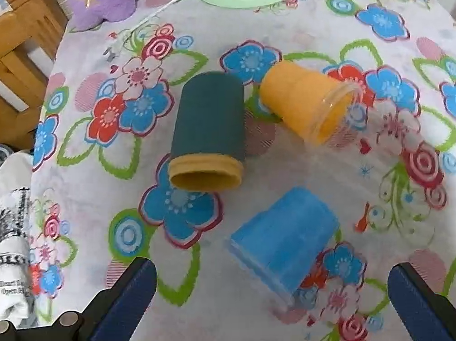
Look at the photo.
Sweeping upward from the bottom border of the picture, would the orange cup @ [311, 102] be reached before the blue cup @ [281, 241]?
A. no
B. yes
A. no

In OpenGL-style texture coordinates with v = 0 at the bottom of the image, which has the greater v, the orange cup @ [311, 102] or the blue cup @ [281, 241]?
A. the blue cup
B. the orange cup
B. the orange cup

